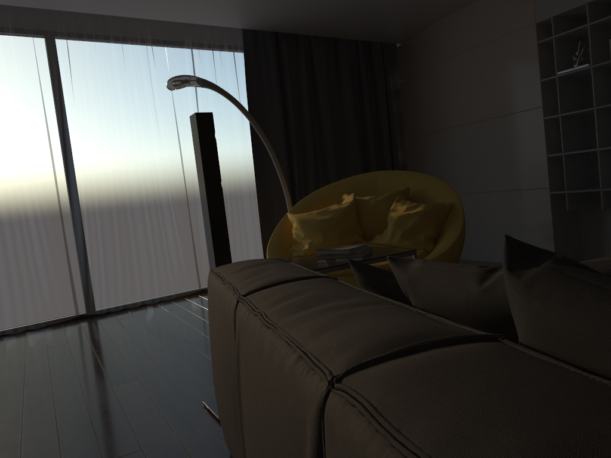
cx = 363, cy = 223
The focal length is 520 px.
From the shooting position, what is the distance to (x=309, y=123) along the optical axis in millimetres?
5574

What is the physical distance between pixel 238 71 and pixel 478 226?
117 inches

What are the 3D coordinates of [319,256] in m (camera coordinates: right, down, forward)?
(-0.21, 0.16, 2.53)

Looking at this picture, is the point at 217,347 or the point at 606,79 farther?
the point at 606,79

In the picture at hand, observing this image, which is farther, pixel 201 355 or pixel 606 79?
pixel 606 79

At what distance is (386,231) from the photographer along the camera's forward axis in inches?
151

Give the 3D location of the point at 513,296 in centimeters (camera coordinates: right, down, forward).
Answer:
(20, 10, 71)

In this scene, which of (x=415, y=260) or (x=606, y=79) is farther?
(x=606, y=79)

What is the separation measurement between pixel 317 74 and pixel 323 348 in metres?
5.19

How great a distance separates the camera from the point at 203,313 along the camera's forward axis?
427 centimetres

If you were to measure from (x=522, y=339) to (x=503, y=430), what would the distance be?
0.29 metres

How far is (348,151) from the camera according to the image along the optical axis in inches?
234

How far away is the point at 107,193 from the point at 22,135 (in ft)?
2.57

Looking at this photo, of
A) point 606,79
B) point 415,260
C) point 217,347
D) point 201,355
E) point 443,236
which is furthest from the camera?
point 606,79

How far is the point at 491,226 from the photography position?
5.17 meters

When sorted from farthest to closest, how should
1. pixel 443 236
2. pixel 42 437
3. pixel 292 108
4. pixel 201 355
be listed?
pixel 292 108, pixel 443 236, pixel 201 355, pixel 42 437

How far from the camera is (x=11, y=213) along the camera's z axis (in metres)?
4.29

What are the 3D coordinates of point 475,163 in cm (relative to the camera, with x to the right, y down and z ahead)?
(112, -60, 523)

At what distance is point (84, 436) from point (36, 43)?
143 inches

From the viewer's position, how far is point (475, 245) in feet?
17.7

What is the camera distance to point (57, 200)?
4.47 m

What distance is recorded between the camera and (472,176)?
5291 mm

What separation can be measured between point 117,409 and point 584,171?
12.8 ft
